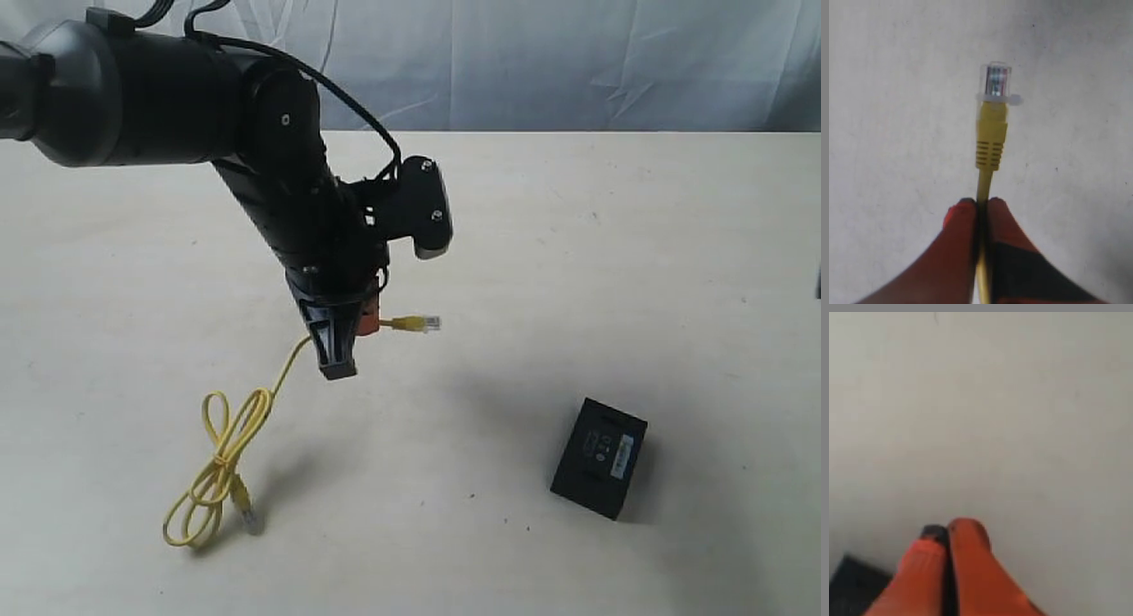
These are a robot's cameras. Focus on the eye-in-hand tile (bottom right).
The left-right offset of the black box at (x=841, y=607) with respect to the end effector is 7cm to the left.
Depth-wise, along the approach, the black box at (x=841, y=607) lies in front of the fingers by 15cm.
